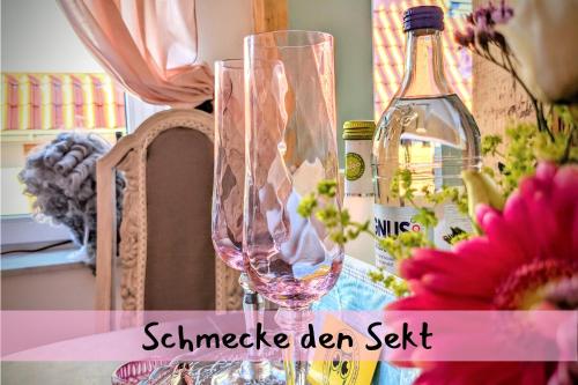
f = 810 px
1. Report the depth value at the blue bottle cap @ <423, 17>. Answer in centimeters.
roughly 68.3 centimeters
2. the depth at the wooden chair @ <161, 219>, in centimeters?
roughly 143.5 centimeters
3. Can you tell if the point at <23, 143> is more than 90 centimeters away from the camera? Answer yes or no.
yes
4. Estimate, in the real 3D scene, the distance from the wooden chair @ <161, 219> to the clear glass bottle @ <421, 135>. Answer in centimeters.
roughly 78.4 centimeters
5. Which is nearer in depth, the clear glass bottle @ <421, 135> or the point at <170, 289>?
the clear glass bottle @ <421, 135>
